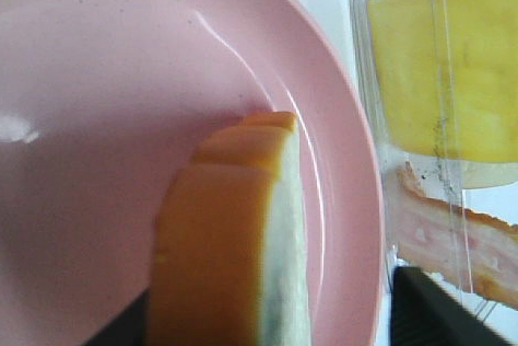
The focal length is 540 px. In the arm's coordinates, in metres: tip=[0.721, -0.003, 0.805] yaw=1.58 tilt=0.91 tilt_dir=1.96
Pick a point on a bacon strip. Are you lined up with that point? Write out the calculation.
Bacon strip: pixel (517, 264)
Spot straight below the gripper: (107, 255)
Offset right in the picture ≈ 0.170 m
Offset up in the picture ≈ -0.022 m
Picture right, in the arm's axes = (cos(yaw), sin(yaw)) = (cos(1.58), sin(1.58)) = (-0.009, 1.000)
Picture up, in the arm's axes = (-sin(yaw), cos(yaw)) = (-1.000, -0.009)
Move = offset right × picture right + offset up × picture up = 0.170 × (-0.009, 1.000) + (-0.022) × (-1.000, -0.009) = (0.020, 0.170) m
Goal = tip + move = (0.721, -0.003) + (0.020, 0.170) = (0.741, 0.167) m
Distance to move = √(0.020² + 0.170²) = 0.171 m
Lined up (within 0.02 m)? 0.171 ≥ 0.02, so no
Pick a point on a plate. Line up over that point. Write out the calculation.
Plate: pixel (99, 46)
Spot straight below the gripper: (107, 255)
Offset right in the picture ≈ -0.002 m
Offset up in the picture ≈ 0.063 m
Picture right, in the arm's axes = (cos(yaw), sin(yaw)) = (cos(1.58), sin(1.58)) = (-0.009, 1.000)
Picture up, in the arm's axes = (-sin(yaw), cos(yaw)) = (-1.000, -0.009)
Move = offset right × picture right + offset up × picture up = -0.002 × (-0.009, 1.000) + 0.063 × (-1.000, -0.009) = (-0.063, -0.003) m
Goal = tip + move = (0.721, -0.003) + (-0.063, -0.003) = (0.658, -0.006) m
Distance to move = √((-0.063)² + (-0.003)²) = 0.063 m
Already lined up (within 0.02 m)? 0.063 ≥ 0.02, so no
